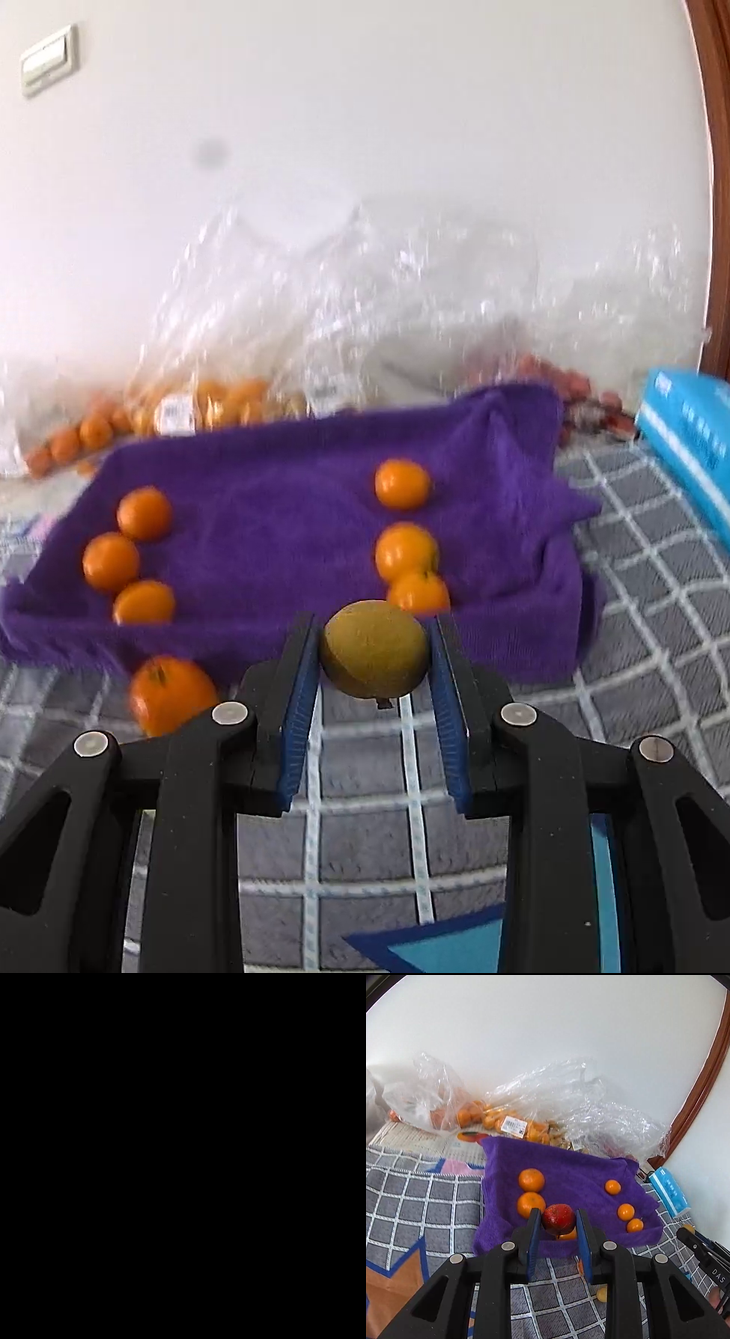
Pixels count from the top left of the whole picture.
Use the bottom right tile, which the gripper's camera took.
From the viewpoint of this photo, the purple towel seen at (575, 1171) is 37.3 centimetres away.
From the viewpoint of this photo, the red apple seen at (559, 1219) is 11.2 centimetres away.
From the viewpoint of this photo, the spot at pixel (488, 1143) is 30.0 centimetres away.
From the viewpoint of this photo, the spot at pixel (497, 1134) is 38.2 centimetres away.
